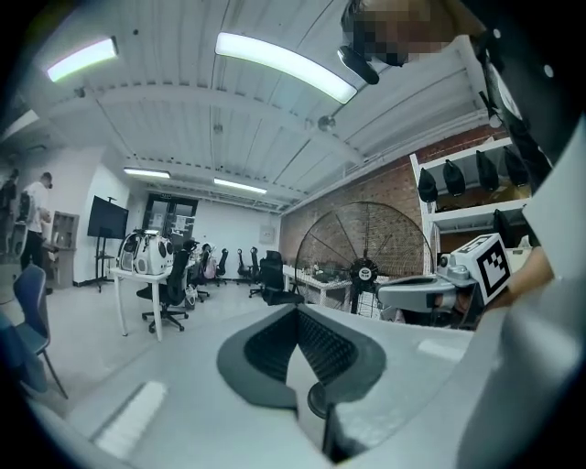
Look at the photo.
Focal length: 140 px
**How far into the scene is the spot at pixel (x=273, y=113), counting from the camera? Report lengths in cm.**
135.1

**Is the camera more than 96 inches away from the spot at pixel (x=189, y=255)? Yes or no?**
No.

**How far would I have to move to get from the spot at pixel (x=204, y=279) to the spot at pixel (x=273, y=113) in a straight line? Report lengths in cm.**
302.8

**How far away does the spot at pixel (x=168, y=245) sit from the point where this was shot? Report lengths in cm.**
153.6

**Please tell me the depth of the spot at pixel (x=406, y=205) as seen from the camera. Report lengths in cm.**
143.2

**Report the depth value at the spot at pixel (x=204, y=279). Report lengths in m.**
2.404

